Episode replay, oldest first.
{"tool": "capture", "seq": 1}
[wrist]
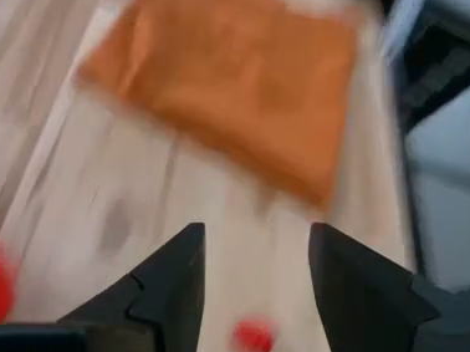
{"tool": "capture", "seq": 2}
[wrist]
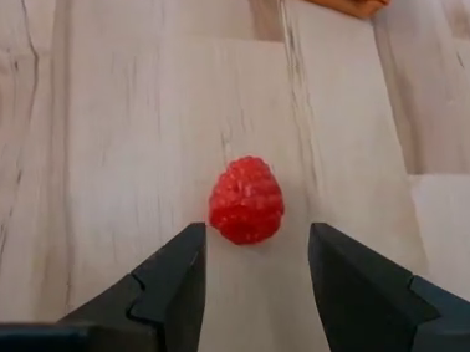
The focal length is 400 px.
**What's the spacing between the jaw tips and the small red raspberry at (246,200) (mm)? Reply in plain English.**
Roughly 17 millimeters.

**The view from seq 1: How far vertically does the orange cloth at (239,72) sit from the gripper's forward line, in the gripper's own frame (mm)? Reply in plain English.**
Approximately 17 millimeters up.

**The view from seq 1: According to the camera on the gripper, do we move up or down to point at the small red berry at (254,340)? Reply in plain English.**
It's down.

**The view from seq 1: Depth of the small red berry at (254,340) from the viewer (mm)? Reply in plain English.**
The depth is 252 millimeters.

